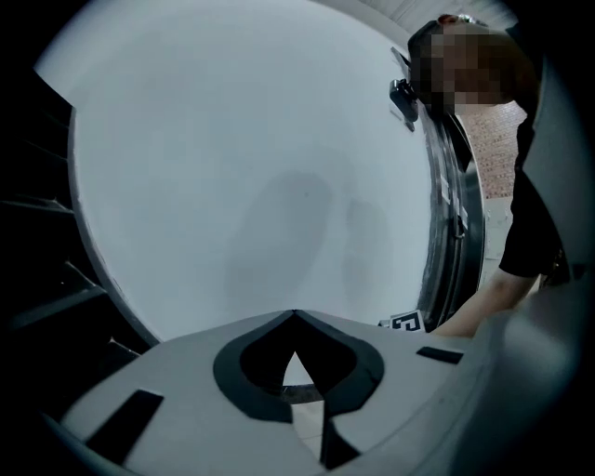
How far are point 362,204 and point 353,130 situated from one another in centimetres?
27.6

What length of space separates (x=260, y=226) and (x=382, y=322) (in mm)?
512

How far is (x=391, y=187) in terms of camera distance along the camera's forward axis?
1.453ft

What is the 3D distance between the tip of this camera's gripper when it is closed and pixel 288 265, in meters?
0.223

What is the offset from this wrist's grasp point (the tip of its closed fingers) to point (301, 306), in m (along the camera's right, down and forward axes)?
(0.003, 0.132, 0.221)

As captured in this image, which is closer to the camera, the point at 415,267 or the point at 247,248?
the point at 247,248

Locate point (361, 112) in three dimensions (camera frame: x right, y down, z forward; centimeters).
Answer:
(25.8, -48.8, 43.6)

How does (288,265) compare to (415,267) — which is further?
(415,267)

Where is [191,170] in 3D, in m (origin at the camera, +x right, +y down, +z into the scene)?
(-0.256, -0.152, 0.278)

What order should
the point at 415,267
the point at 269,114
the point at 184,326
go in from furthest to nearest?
the point at 415,267
the point at 269,114
the point at 184,326

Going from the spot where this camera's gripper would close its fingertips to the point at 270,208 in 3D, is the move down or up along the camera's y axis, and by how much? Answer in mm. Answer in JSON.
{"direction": "up", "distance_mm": 111}

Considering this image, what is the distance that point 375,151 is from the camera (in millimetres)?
434

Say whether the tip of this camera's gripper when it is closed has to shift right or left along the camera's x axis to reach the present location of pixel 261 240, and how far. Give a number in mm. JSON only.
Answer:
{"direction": "left", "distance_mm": 90}

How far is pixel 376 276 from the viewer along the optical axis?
398 mm

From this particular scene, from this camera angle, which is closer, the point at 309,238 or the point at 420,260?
the point at 309,238

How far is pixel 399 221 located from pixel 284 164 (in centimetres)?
43.7

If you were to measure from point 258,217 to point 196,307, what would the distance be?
26.1 centimetres

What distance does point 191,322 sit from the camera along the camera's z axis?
25.3 centimetres

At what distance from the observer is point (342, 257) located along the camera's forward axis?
0.369m

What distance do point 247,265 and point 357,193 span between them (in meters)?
0.363

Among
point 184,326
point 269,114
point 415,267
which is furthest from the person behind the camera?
point 415,267

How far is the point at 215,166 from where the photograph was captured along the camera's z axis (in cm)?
29.4

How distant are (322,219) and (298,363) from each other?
0.406m

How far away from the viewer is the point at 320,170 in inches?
14.49

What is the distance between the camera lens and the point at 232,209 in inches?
11.95

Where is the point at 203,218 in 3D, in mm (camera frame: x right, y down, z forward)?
(-214, -34, 284)

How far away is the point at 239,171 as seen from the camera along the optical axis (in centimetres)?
31.1
